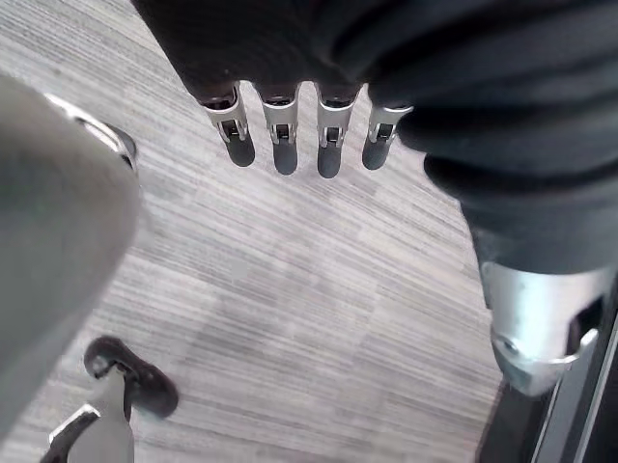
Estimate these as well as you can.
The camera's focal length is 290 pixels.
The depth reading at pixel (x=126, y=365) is 50.5cm.
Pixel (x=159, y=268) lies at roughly 53.4cm from the camera.
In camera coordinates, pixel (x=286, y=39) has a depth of 6.9cm.
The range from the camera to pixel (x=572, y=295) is 7.6cm.
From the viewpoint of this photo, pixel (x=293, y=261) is 61.2cm away.
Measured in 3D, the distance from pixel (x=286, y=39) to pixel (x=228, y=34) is 1.4cm.
